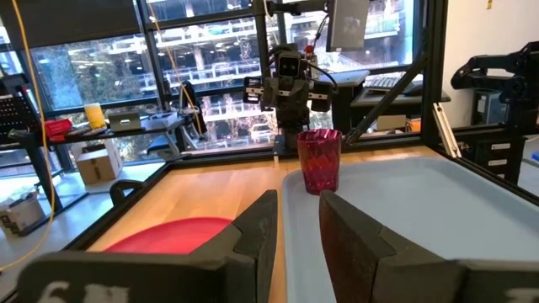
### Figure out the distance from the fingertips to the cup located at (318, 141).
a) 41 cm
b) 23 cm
a

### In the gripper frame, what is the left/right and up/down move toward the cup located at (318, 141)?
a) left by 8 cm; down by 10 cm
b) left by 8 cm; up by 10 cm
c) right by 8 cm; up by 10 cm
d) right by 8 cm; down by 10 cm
d

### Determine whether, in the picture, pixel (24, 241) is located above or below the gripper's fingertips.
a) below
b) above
a

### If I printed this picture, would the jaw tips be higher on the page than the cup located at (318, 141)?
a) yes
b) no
b

